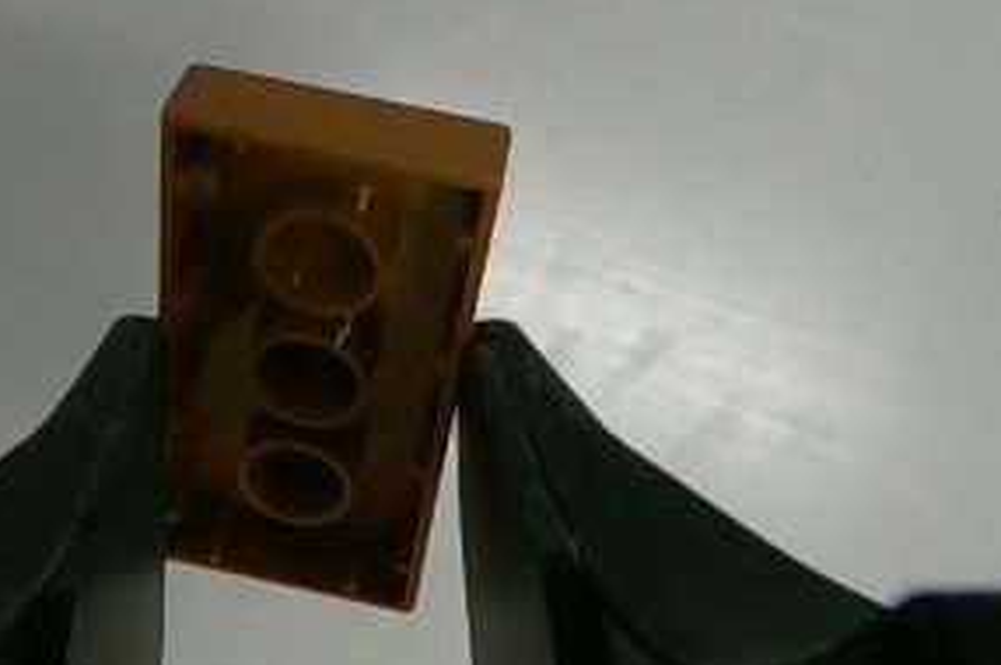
Operator: So how far away from us is the orange-brown hollow plastic brick in this picture, in cm?
Robot: 13.2
Operator: For my lab report, what is the width of the orange-brown hollow plastic brick, in cm?
Robot: 3.0
